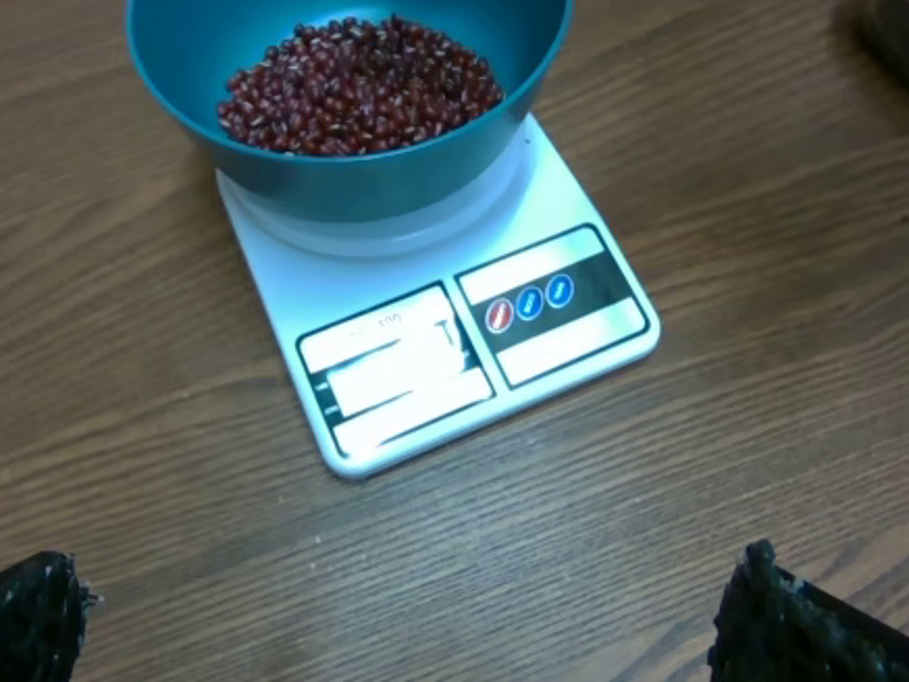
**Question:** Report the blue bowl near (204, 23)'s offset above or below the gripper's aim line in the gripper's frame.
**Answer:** up by 2.9 inches

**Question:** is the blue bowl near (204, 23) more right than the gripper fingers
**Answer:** no

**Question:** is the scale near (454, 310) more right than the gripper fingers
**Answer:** yes

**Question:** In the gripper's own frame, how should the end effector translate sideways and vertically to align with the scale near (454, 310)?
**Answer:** right by 0.7 inches, down by 1.5 inches

